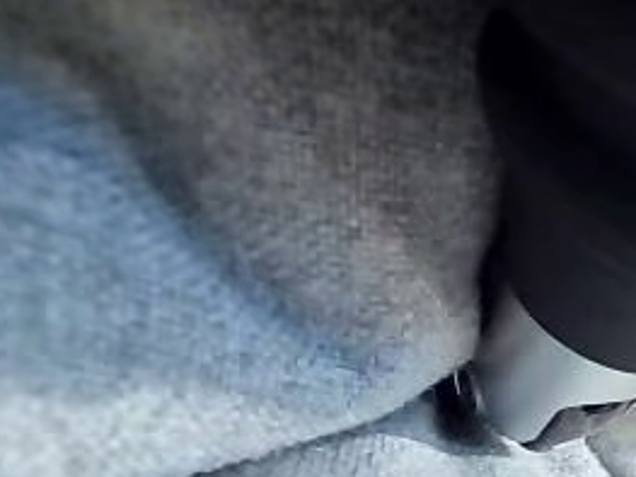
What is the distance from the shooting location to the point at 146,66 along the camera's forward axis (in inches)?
2.73

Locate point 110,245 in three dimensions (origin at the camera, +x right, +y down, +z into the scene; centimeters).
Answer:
(-1.7, 0.1, 6.7)

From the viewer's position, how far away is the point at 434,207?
0.067m

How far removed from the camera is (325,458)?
0.247 feet

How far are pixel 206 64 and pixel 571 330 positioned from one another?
42mm

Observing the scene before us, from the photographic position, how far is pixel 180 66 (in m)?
0.070

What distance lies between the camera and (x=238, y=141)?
7.1 cm

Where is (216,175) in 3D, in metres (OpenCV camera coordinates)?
(-0.009, -0.006, 0.071)

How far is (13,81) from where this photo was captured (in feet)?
0.227

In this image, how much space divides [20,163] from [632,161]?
2.02 inches

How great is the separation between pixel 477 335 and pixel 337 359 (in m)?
0.017

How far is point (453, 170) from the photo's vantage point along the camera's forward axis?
0.219 ft

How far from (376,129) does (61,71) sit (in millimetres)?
27

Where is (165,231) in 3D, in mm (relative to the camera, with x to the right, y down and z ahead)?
(-13, -1, 69)

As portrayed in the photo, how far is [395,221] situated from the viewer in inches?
2.64

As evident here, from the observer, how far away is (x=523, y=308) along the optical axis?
2.71 inches

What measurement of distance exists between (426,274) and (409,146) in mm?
12

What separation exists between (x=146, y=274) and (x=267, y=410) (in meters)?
0.016
